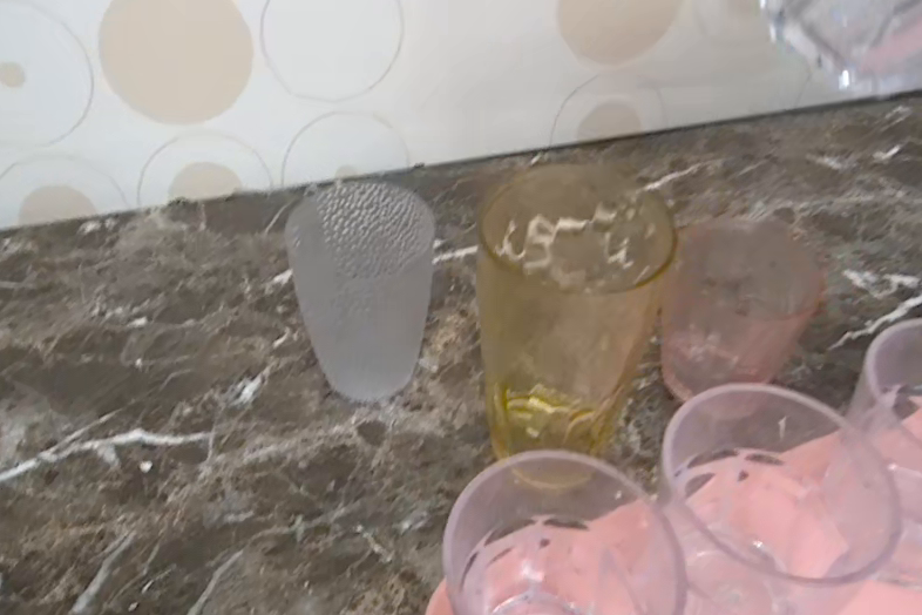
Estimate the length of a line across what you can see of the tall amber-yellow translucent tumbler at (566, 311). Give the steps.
Real size ≈ 7.2 cm
Edge pixels: (479, 311), (656, 311)
Size in pixels = 656 - 479 = 177 px
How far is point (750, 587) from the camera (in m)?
0.28
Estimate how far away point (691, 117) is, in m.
0.68
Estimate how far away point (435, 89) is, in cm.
61.7
